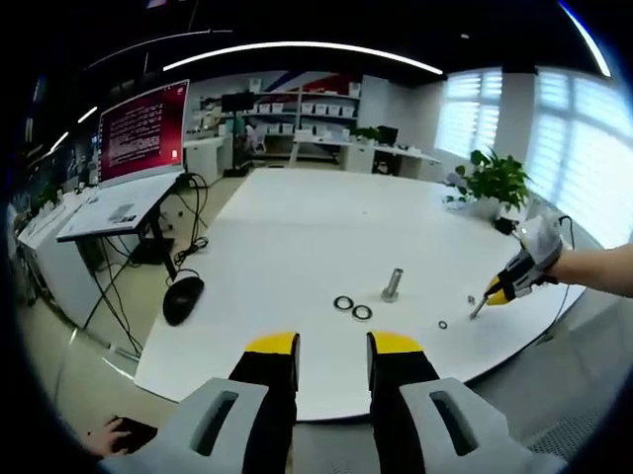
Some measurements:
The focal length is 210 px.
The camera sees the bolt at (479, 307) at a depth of 32.9 centimeters.
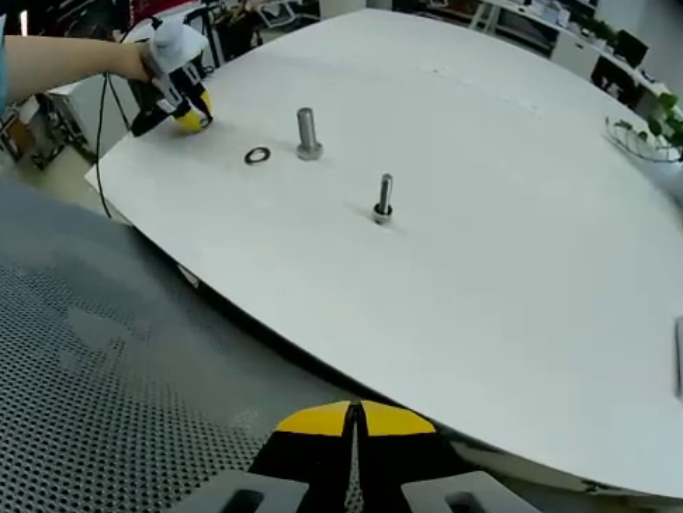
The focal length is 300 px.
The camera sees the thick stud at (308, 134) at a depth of 34.2 centimeters.
